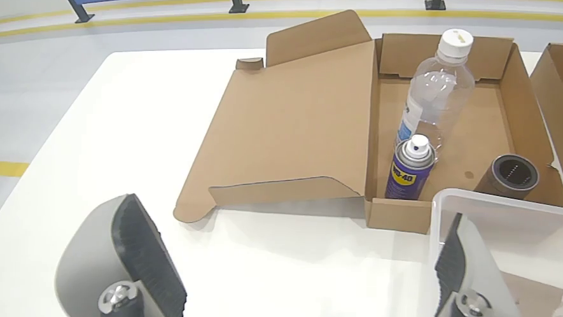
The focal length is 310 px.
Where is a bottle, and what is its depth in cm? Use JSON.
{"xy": [442, 83], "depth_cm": 31.0}
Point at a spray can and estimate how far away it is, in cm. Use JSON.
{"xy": [414, 158], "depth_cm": 31.5}
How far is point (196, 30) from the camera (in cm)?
222.7
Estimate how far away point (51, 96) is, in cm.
202.7
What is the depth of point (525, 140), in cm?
40.1
